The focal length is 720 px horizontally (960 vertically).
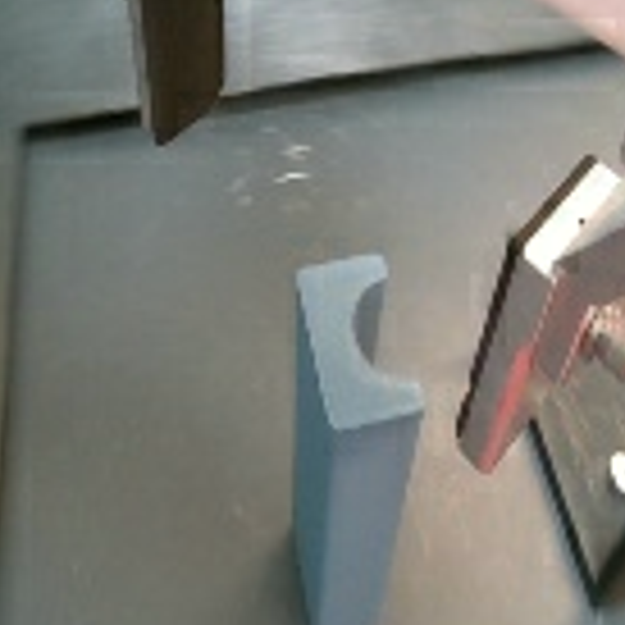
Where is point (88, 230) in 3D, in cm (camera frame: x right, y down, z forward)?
(-10.4, -2.9, 33.1)

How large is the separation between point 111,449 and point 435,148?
19.6 centimetres

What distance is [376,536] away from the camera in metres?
0.197

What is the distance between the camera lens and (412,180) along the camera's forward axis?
354 millimetres

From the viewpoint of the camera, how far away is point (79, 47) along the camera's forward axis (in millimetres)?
356

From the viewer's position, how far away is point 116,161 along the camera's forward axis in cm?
35.5

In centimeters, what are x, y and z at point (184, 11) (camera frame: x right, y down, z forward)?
(-2.3, -4.0, 12.8)

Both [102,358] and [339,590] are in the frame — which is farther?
[102,358]

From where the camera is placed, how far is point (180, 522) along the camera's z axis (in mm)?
259

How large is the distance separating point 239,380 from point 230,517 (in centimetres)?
4.7

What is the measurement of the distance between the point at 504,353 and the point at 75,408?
20.9cm

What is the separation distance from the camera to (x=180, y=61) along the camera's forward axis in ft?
0.436

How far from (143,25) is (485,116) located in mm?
283

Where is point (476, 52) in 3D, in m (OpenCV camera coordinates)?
(0.086, -0.102, 0.388)

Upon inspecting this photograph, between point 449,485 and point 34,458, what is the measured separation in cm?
16.0

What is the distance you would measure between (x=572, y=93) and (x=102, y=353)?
0.263 m

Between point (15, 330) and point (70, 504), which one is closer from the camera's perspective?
point (70, 504)

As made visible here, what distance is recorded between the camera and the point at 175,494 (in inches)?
10.40

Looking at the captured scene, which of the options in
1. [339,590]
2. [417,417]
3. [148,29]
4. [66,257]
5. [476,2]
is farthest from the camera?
[476,2]

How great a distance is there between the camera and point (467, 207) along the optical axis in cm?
34.6

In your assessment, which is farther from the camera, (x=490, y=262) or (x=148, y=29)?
(x=490, y=262)

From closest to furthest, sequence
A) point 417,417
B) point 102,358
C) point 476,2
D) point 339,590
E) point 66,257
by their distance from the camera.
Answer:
point 417,417 < point 339,590 < point 102,358 < point 66,257 < point 476,2

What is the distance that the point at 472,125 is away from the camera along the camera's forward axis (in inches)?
14.80
